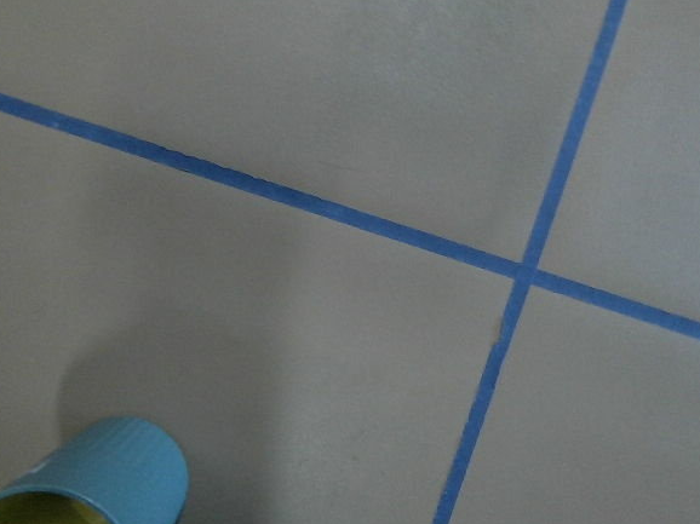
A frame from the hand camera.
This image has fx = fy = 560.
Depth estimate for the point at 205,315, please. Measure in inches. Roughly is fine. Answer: The depth is 13in.
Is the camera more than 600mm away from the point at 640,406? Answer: nope
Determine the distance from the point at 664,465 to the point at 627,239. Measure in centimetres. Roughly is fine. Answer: Somewhere around 14cm.
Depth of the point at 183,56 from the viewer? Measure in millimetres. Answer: 323mm or so.
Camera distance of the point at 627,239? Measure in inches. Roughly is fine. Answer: I'd estimate 13in.
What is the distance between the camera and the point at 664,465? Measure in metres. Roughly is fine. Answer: I'd say 0.35m.
